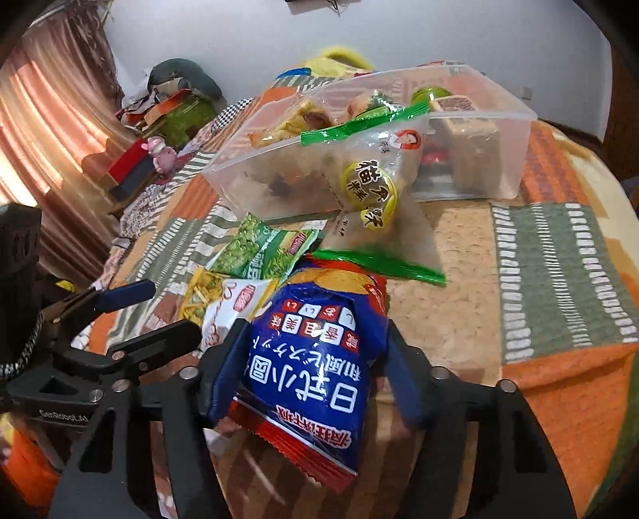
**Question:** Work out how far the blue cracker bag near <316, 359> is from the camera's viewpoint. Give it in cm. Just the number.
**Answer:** 7.9

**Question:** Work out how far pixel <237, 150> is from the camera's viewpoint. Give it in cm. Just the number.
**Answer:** 21.0

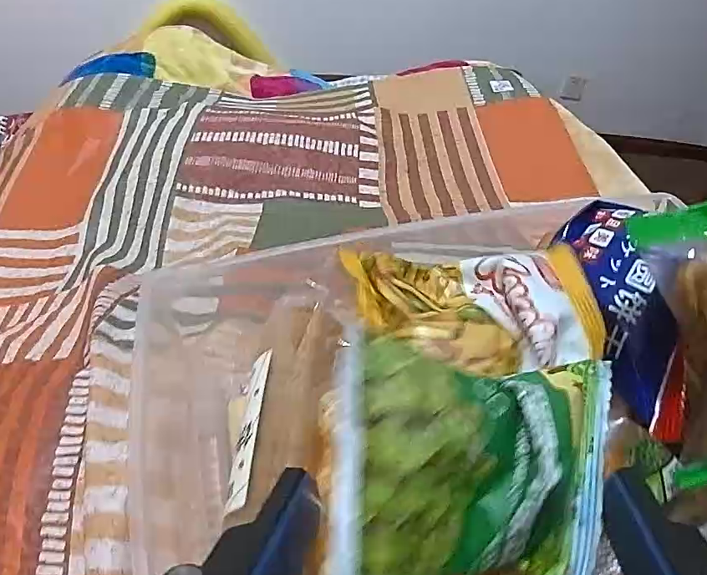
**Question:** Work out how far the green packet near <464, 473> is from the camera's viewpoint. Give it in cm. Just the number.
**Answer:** 11.2

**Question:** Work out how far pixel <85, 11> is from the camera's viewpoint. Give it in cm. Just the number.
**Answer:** 114.9

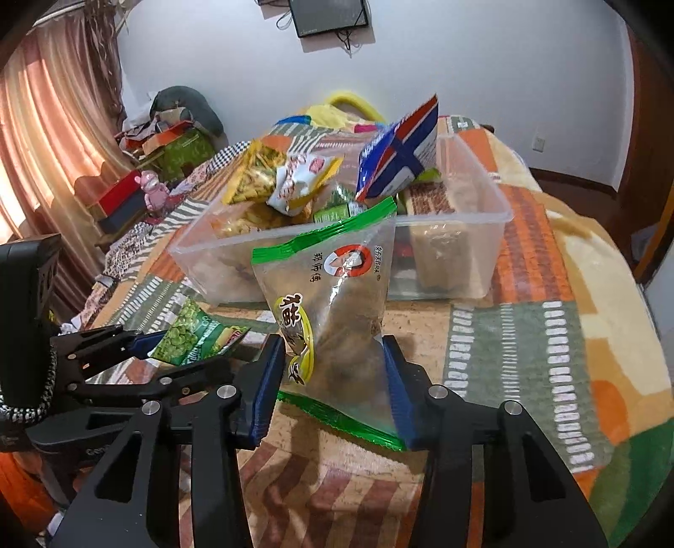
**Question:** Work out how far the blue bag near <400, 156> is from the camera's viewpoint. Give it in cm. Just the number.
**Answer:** 15.8

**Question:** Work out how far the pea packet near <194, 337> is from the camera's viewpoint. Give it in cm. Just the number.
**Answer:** 15.7

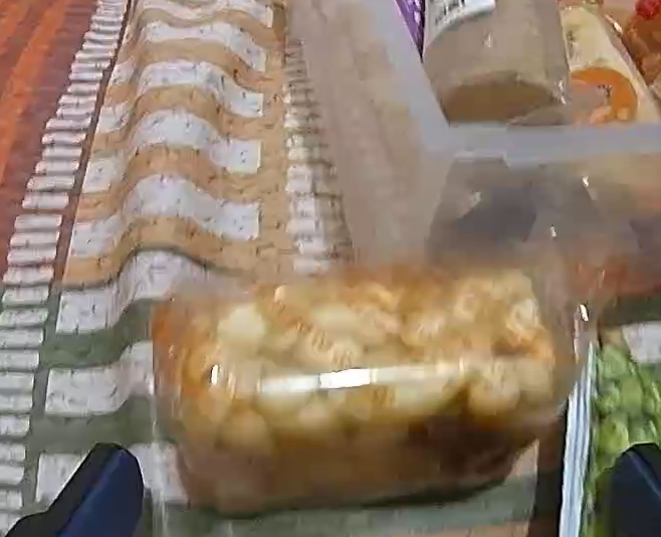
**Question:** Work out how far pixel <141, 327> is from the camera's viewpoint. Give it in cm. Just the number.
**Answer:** 14.7

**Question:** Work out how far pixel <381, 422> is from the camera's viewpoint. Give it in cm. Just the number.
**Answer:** 10.4

